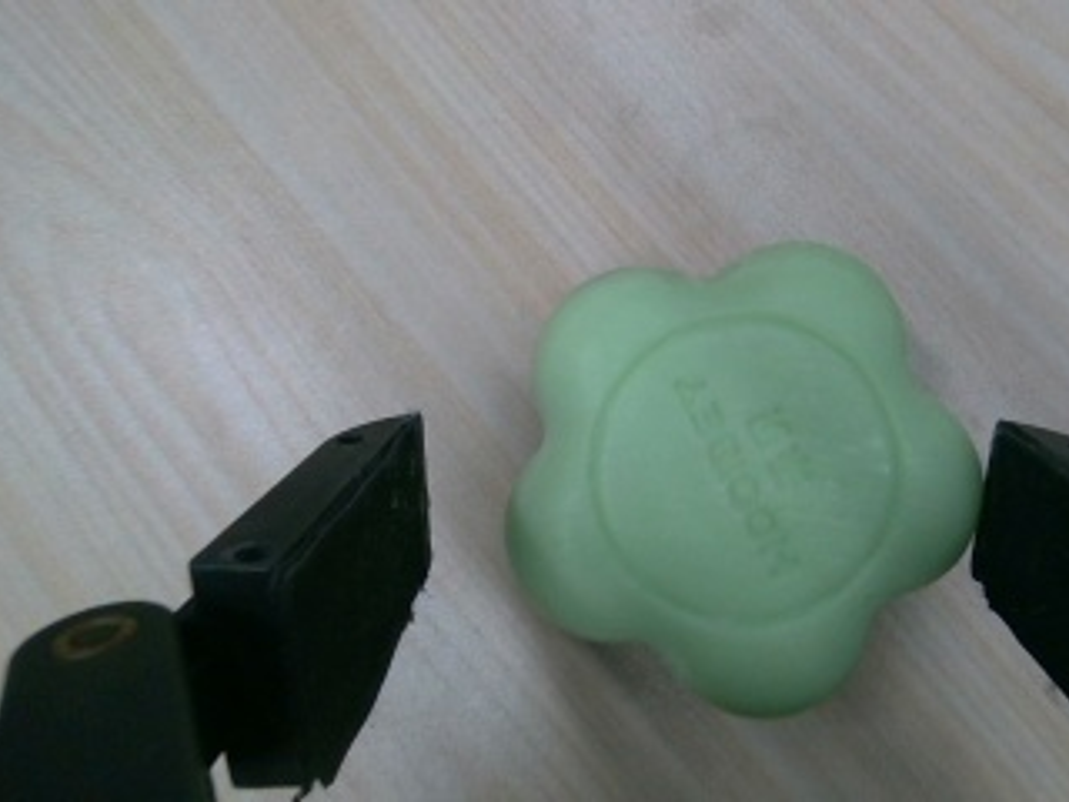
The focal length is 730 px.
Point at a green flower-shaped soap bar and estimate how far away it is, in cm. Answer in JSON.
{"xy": [746, 492], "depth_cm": 9.1}
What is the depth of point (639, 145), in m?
0.132
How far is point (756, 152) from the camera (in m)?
0.132
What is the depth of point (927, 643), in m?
0.125
